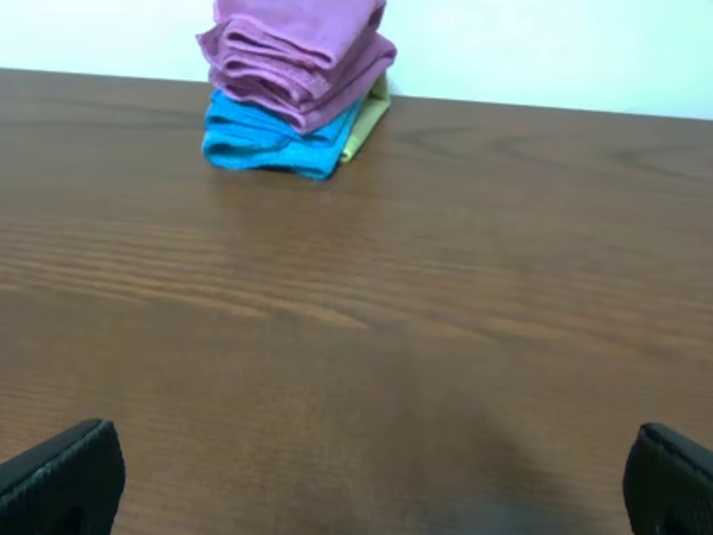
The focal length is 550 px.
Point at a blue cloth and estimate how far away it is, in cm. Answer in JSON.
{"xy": [251, 139], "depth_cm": 45.1}
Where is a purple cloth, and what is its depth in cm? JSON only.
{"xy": [300, 55], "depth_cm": 40.4}
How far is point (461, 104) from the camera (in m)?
0.59
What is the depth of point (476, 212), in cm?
42.9
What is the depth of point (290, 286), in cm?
35.7
